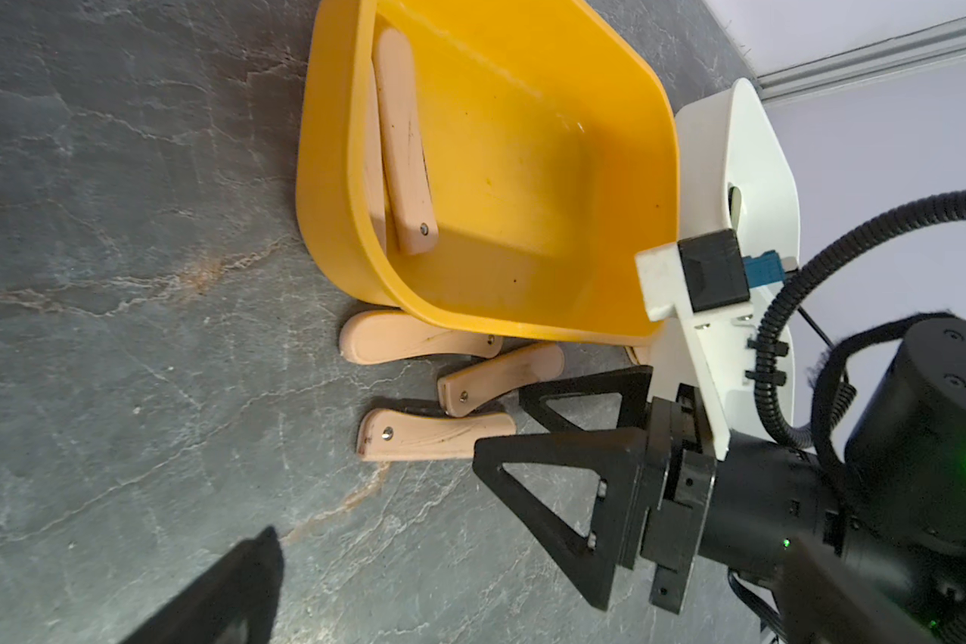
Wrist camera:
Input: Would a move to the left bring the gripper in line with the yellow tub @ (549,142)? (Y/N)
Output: N
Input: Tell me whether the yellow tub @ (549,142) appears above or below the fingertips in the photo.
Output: above
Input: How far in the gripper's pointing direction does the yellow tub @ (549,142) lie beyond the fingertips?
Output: 28.8 cm
